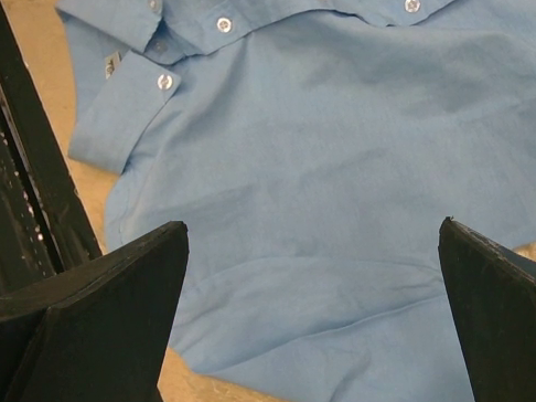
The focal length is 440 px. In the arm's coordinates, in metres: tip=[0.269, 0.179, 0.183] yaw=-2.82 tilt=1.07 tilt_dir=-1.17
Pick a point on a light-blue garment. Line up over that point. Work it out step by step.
Light-blue garment: at (342, 77)
Going straight down, the gripper lands at: (347, 246)
Gap right in the image: about -0.001 m
Gap up in the image: about 0.125 m
Image right, in the arm's axes = (cos(yaw), sin(yaw)) = (cos(-2.82), sin(-2.82)) = (-0.949, -0.316)
Image up, in the arm's axes = (-sin(yaw), cos(yaw)) = (0.316, -0.949)
Move = gap right * image right + gap up * image up = -0.001 * (-0.949, -0.316) + 0.125 * (0.316, -0.949) = (0.040, -0.118) m
Target = tip + move = (0.269, 0.179) + (0.040, -0.118) = (0.309, 0.061) m
Distance to move = sqrt(0.040^2 + (-0.118)^2) = 0.125 m
Lined up before the move (within 0.02 m)? 0.125 >= 0.02, so no
